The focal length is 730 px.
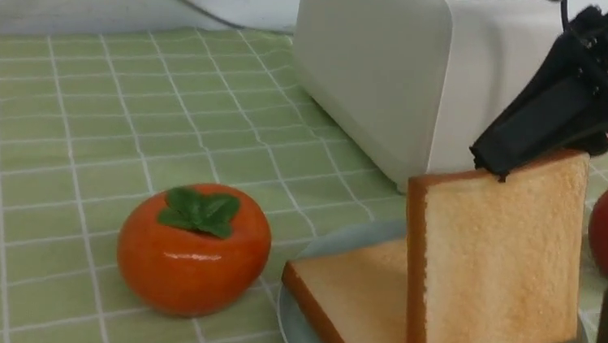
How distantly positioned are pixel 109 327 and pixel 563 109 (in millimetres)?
271

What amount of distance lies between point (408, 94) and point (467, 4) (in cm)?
7.6

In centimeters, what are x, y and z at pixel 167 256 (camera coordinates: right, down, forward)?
(-7.3, 4.6, 40.5)

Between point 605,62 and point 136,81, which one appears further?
point 136,81

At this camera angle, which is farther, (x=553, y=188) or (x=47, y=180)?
(x=47, y=180)

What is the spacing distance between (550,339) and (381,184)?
21.6 centimetres

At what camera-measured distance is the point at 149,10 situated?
2.608 ft

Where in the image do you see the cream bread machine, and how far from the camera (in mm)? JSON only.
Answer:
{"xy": [380, 68], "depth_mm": 549}

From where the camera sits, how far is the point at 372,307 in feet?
1.368

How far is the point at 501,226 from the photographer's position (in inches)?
14.61

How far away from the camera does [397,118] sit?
53.7 cm

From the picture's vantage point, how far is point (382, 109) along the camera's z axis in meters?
0.553

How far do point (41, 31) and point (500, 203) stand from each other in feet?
1.862

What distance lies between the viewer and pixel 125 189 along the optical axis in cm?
54.0

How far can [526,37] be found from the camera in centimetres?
50.8

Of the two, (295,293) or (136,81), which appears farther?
(136,81)

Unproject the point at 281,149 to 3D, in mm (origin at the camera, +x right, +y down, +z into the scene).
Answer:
(-19, -19, 617)

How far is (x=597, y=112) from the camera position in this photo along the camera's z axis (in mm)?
344
